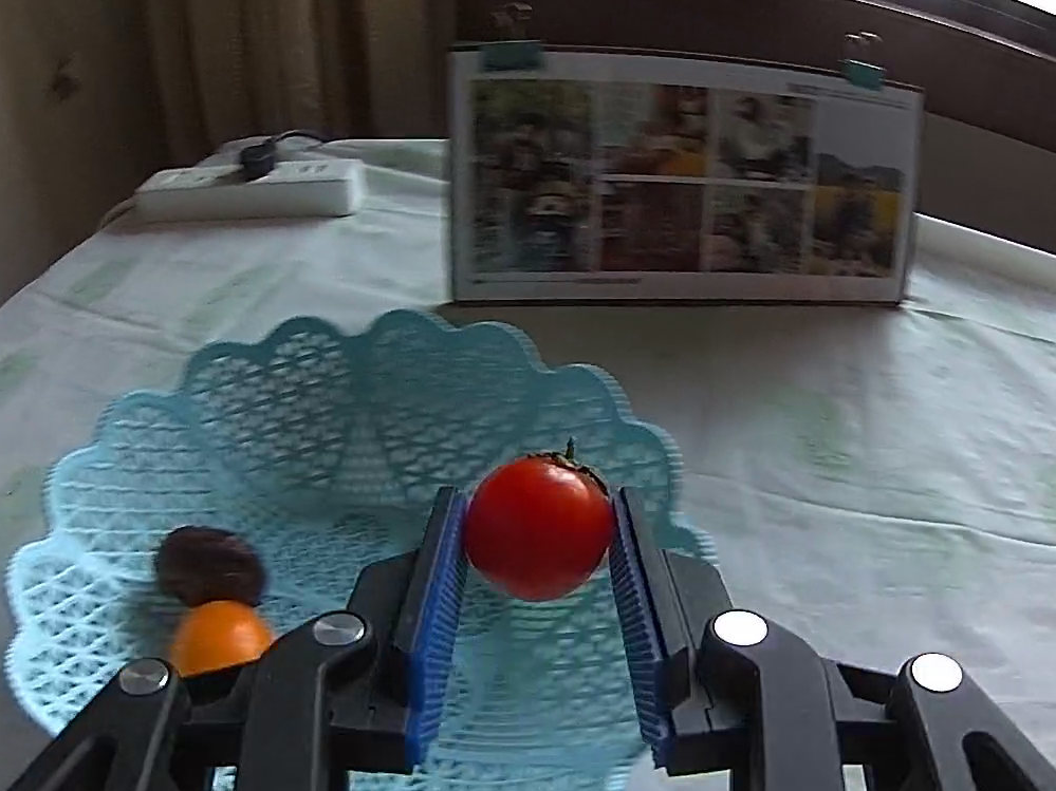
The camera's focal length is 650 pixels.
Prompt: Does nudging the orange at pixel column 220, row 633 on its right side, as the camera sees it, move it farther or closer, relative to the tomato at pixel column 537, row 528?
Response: Farther

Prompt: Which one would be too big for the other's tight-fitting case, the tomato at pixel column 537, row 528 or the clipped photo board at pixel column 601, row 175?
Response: The clipped photo board

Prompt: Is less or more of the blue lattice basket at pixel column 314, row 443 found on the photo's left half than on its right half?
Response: More

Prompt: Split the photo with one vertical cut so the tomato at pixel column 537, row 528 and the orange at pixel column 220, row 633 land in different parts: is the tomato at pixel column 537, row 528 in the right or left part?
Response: Right

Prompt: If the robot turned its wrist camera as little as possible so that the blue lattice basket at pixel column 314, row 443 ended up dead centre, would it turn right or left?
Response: Left

